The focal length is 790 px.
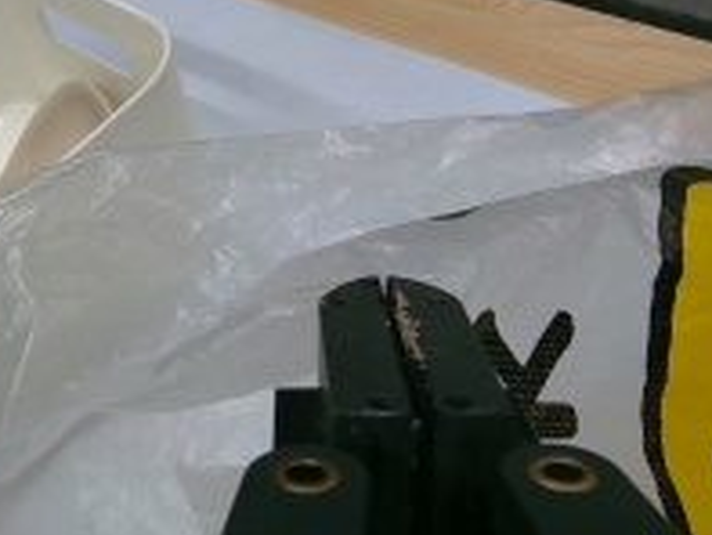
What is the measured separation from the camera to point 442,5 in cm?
47.6

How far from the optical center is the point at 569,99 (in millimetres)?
405

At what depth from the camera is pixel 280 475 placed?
2.69 inches

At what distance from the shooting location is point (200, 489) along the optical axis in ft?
0.90

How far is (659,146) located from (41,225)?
221 mm

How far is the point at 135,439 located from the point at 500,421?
0.792 feet

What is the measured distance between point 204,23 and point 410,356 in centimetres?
42.3

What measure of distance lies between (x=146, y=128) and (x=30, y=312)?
0.08m

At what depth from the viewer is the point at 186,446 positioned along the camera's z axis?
28.7cm

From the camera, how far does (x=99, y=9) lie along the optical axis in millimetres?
324

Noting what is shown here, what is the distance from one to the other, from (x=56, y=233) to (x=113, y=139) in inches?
1.76

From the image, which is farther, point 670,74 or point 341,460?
point 670,74

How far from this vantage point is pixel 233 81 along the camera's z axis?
426 mm

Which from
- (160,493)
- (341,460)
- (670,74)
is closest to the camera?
(341,460)

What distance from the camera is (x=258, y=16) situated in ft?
1.53

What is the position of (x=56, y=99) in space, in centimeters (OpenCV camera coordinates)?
(-14.5, -8.1, 37.1)

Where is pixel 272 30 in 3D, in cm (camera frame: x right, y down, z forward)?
(-4.9, -13.7, 45.4)

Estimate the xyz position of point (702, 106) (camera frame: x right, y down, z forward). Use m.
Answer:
(0.132, -0.062, 0.309)

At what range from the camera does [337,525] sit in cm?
6.2

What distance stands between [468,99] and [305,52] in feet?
0.33

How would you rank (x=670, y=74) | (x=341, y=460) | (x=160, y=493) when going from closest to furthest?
(x=341, y=460)
(x=160, y=493)
(x=670, y=74)

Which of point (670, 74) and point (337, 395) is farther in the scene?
point (670, 74)
